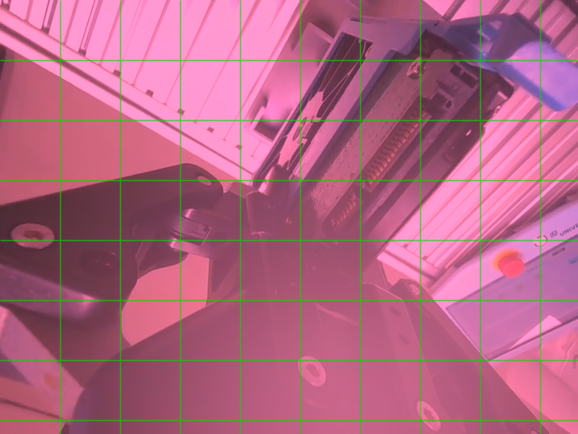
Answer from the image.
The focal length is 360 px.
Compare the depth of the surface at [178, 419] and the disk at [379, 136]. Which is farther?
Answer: The disk at [379, 136].
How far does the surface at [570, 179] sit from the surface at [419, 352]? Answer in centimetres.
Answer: 51.3 centimeters.
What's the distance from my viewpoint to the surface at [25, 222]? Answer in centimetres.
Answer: 6.8 centimeters.
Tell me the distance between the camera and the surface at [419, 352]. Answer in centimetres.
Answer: 8.5 centimeters.
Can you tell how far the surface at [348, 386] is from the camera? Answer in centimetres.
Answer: 7.7 centimeters.
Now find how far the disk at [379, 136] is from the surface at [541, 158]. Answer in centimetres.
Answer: 45.8 centimeters.
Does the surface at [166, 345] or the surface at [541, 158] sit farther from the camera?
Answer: The surface at [541, 158].
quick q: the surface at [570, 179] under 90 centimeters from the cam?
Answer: Yes.
